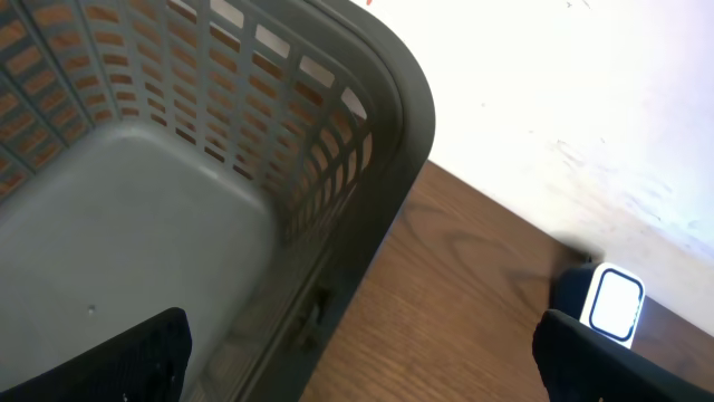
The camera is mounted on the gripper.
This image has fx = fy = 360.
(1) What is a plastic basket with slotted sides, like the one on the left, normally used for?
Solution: It is normally used for holding or carrying things such as laundry or household items.
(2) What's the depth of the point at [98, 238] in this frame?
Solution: 35.3 cm
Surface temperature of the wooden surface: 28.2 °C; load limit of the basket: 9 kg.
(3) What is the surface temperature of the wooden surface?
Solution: 28.2 °C
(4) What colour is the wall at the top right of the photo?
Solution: White
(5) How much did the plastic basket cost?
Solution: I can't tell the basket's price from the photo.
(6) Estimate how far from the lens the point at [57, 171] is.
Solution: 35.5 cm
